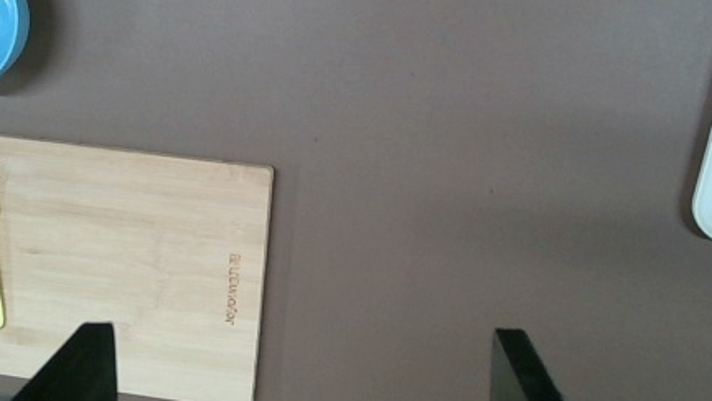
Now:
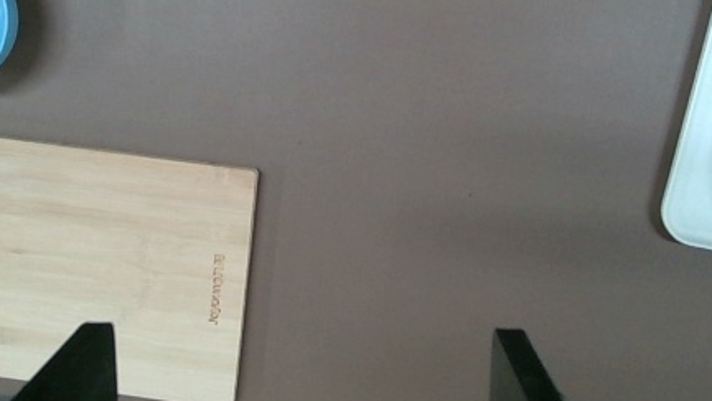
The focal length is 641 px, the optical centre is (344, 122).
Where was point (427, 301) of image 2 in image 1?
[448, 300]
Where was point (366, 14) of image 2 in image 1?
[382, 6]
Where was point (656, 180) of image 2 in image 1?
[687, 175]
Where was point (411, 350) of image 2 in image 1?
[432, 351]
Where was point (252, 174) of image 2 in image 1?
[268, 171]
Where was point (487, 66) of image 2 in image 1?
[507, 58]
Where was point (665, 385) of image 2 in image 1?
[697, 387]
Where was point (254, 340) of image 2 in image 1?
[272, 341]
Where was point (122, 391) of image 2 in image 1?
[137, 392]
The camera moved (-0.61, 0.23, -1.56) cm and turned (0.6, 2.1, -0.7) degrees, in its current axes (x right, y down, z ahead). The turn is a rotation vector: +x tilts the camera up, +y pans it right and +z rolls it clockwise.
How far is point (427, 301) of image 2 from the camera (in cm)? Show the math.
In image 1: (448, 300)
Lens distortion: small
With the camera's turn undone = (448, 300) rotated by (-0.6, -2.1, 0.7) degrees = (422, 307)
Shift in y = 307 − 301 = 6 px, too small to triangulate
Depth by eye ≈ 61.7 cm
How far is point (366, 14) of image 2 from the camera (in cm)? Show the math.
In image 1: (382, 6)
Lens distortion: small
With the camera's turn undone = (382, 6) rotated by (-0.6, -2.1, 0.7) degrees = (360, 13)
Shift in x = 360 − 366 = -6 px, too small to triangulate
Depth by eye ≈ 59.0 cm
